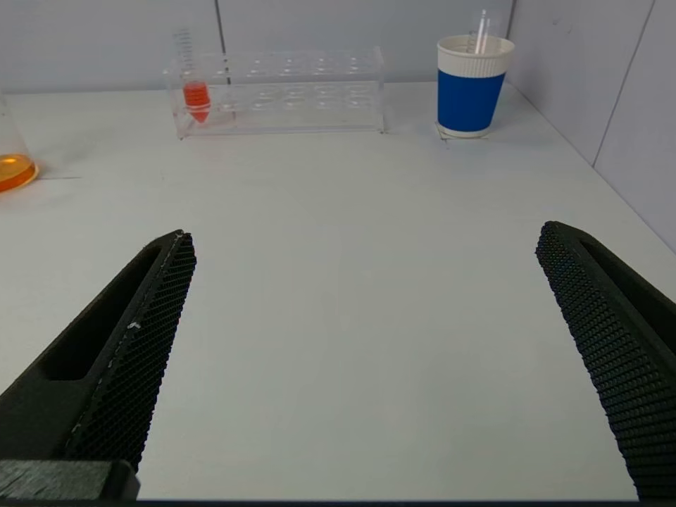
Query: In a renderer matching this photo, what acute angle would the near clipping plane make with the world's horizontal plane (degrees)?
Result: 52°.
